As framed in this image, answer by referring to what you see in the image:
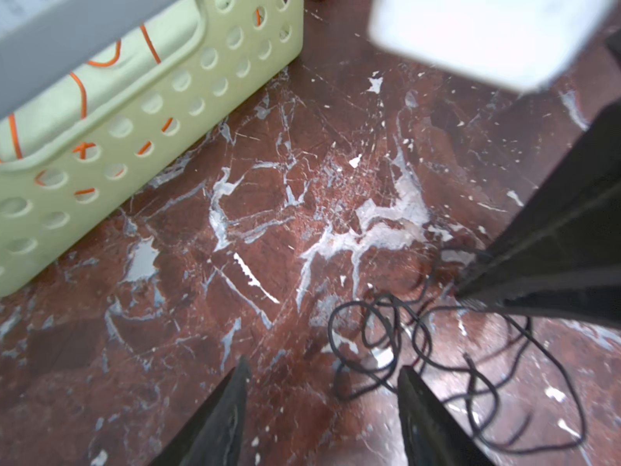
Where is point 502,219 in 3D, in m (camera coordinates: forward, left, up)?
(0.136, -0.103, 0.007)

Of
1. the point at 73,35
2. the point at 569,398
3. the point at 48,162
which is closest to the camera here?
the point at 73,35

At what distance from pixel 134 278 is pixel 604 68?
29.9 cm

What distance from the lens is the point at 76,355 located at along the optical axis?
12.4 centimetres

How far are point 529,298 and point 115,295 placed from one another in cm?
18.1

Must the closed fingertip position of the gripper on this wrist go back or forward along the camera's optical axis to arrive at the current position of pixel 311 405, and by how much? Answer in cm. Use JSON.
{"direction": "forward", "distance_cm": 2.3}

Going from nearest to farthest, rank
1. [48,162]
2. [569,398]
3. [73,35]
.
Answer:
[73,35]
[48,162]
[569,398]

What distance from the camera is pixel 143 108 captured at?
0.107 m

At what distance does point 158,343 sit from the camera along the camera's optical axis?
124 mm

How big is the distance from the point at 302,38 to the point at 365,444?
19.6 cm

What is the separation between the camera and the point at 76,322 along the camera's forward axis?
0.415 feet

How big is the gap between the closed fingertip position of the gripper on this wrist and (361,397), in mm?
36

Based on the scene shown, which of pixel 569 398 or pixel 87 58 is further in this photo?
pixel 569 398

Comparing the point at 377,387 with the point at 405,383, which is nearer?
the point at 405,383

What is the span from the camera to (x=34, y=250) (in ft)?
0.382

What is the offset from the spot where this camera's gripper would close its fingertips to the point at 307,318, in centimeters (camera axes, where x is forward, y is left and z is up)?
(3.2, 0.5, 1.2)

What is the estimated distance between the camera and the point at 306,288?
129 mm

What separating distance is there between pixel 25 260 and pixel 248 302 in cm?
9.4

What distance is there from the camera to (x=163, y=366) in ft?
0.400

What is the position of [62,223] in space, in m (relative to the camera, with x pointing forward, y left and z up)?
(0.117, 0.106, 0.004)

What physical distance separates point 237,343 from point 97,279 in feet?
0.243

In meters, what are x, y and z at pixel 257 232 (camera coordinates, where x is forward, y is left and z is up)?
(0.135, 0.027, 0.000)

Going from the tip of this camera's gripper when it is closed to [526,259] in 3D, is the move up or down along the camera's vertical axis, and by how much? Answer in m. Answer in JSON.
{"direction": "up", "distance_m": 0.043}

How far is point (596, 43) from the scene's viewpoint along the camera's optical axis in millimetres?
162

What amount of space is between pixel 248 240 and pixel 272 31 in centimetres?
9.6

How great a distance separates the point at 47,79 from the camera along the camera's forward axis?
0.069 m
